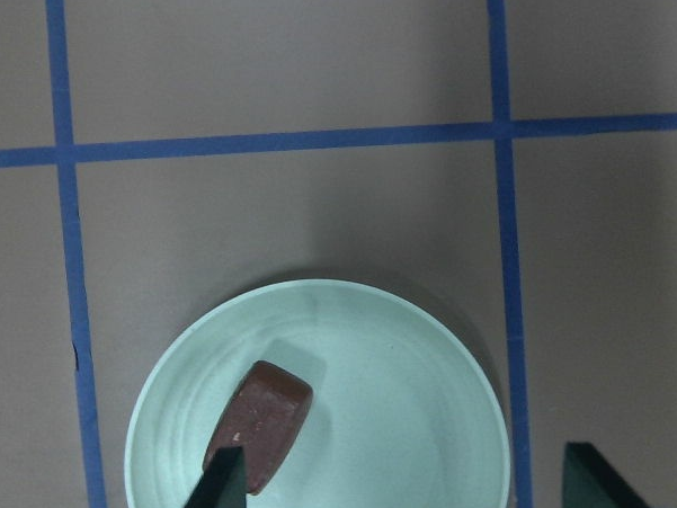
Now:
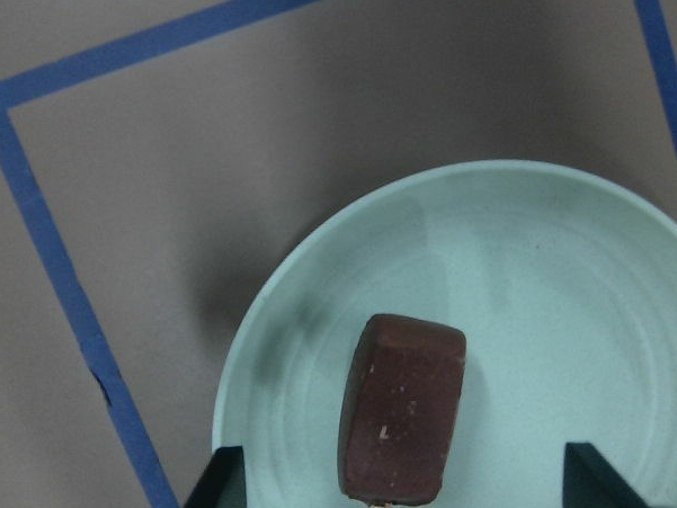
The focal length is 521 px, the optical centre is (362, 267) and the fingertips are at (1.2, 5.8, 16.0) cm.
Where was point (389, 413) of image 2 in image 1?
[243, 425]
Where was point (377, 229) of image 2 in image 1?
[283, 305]
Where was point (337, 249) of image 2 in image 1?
[252, 311]
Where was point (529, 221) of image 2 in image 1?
[389, 328]
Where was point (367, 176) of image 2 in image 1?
[292, 268]
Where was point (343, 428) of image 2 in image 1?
[215, 428]
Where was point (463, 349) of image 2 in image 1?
[310, 401]
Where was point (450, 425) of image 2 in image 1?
[284, 446]
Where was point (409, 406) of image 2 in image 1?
[257, 424]
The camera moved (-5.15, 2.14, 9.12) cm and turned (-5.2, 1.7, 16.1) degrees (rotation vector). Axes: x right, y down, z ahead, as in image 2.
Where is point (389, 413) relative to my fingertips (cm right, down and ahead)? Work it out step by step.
Match in image 1: (243, 425)
Lens distortion: small
With the camera's turn undone = (243, 425) rotated by (5.2, -1.7, -16.1) degrees = (271, 404)
Shift in x = 271 − 389 = -118 px
Pixels from centre = 271 − 362 = -91 px
Depth = (focal length × move right − pixels from centre × move ahead) / shift = (521 × (-5.15) − (-91) × 9.12) / (-118) = (-2683.15 − (-829.92)) / (-118) = -1853.23 / (-118) = 15.7 cm
Right of the camera = (x − centre x) × depth / focal length = (389 − 362) × 15.7 / 521 = 0.8 cm
Down from the camera = (y − centre y) × depth / focal length = (413 − 267) × 15.7 / 521 = 4.4 cm
From the fingertips = (right, down, depth) − fingertips = (0.8, 4.4, 15.7) − (1.2, 5.8, 16.0) = (-0.4, -1.4, -0.3) cm
Between the fingers? maybe
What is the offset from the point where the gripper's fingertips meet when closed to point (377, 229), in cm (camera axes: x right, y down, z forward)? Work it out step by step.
Match in image 1: (283, 305)
Lens distortion: small
With the camera's turn undone = (283, 305) rotated by (5.2, -1.7, -16.1) degrees = (275, 281)
Shift in x = 275 − 377 = -102 px
Pixels from centre = 275 − 362 = -87 px
Depth = (focal length × move right − pixels from centre × move ahead) / shift = (521 × (-5.15) − (-87) × 9.12) / (-102) = (-2683.15 − (-793.44)) / (-102) = -1889.71 / (-102) = 18.5 cm
Right of the camera = (x − centre x) × depth / focal length = (377 − 362) × 18.5 / 521 = 0.5 cm
Down from the camera = (y − centre y) × depth / focal length = (229 − 267) × 18.5 / 521 = -1.3 cm
From the fingertips = (right, down, depth) − fingertips = (0.5, -1.3, 18.5) − (1.2, 5.8, 16.0) = (-0.7, -7.1, 2.5) cm
Between the fingers? no
